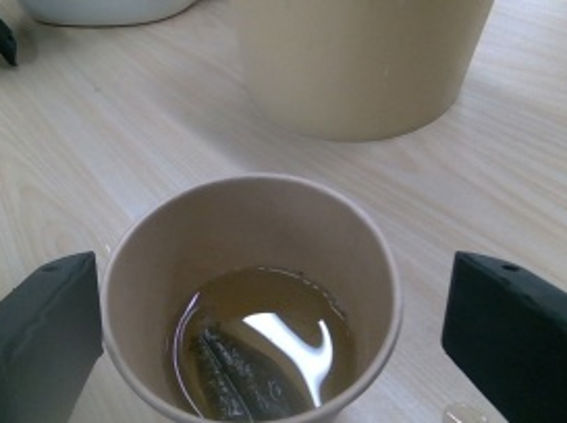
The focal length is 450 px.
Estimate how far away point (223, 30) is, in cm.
35.3
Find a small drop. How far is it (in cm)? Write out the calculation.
Pixel: (464, 421)
Edge pixels: (443, 421), (489, 421)
Size in the image = 489 - 443 = 46 px
Real size ≈ 1.6 cm
Distance from the camera = focal length × real size / size in the image = 450 × 1.6 / 46 = 15.7 cm
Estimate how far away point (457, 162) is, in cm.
23.6
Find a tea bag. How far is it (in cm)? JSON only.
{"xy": [239, 368], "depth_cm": 13.8}
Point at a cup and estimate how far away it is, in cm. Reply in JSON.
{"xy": [250, 312], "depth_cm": 14.9}
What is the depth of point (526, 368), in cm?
7.6
